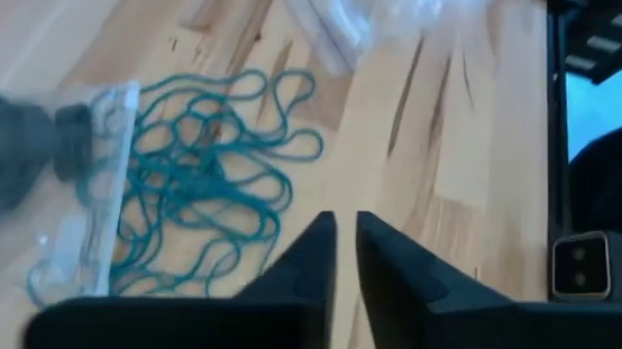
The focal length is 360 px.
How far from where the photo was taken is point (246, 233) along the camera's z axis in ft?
0.852

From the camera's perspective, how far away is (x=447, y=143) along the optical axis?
31.4cm

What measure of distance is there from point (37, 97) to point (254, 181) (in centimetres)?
18.5

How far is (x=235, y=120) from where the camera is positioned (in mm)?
294

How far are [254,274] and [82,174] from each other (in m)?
0.143

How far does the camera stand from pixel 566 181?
31.5 cm

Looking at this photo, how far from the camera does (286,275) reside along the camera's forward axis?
0.066 meters

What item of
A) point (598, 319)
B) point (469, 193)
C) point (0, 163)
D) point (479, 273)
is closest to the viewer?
point (598, 319)

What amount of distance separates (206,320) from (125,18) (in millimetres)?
359

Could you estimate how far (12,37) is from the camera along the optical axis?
295mm

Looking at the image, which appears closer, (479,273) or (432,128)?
(479,273)

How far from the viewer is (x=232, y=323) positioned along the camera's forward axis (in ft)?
0.112

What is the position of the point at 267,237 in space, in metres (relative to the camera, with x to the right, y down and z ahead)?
(-0.031, 0.045, 0.260)

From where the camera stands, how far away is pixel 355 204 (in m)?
0.281

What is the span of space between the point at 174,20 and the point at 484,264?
33.3cm

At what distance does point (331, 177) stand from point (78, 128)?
193 millimetres

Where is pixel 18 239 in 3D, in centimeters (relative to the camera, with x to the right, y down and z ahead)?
(-19.4, 4.3, 23.5)

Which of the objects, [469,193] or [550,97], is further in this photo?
[550,97]

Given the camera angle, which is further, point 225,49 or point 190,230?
point 225,49

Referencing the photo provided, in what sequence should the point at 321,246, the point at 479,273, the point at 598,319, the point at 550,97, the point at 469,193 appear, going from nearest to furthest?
the point at 598,319 < the point at 321,246 < the point at 479,273 < the point at 469,193 < the point at 550,97

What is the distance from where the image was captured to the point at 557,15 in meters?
0.394

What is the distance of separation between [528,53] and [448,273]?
38.3 cm

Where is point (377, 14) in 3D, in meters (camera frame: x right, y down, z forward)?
(0.066, -0.160, 0.360)
